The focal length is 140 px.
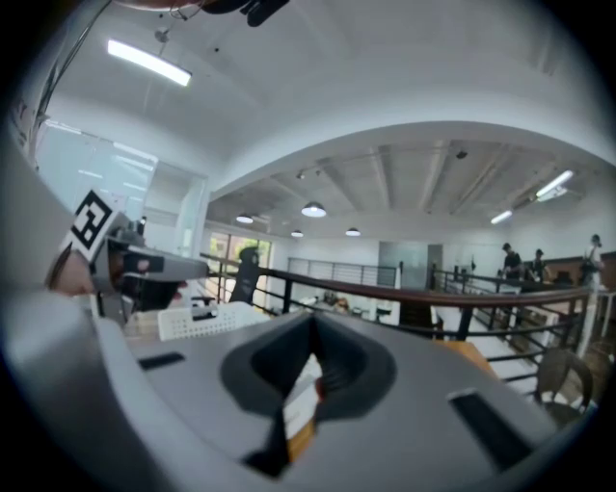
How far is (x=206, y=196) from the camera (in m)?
2.226

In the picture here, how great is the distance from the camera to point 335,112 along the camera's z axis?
1063mm

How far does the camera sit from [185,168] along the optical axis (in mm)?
1846

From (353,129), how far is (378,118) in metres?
0.215

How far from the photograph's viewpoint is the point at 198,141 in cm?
190.9

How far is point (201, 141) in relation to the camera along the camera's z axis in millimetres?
1967

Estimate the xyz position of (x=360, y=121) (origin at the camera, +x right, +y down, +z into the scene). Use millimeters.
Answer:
(409, -994, 900)

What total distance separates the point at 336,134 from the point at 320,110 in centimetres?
55.3

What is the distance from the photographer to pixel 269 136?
161.7 cm

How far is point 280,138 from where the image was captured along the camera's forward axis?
145.8cm

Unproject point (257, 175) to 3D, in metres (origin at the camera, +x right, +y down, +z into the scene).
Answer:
(-0.650, -0.904, 1.709)

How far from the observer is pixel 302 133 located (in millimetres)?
1249

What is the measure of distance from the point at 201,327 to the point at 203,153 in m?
3.048

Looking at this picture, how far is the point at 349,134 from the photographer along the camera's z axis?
93.6 centimetres

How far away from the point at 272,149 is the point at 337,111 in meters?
0.834

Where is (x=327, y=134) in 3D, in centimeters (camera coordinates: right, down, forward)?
(16.1, -96.7, 106.0)

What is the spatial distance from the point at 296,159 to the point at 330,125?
0.460 metres
